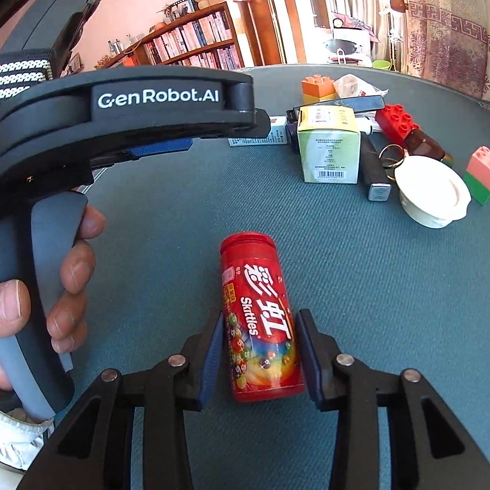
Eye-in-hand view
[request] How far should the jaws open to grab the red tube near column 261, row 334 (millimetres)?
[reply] 33 mm.
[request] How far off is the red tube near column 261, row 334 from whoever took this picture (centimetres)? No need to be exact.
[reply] 10 cm.
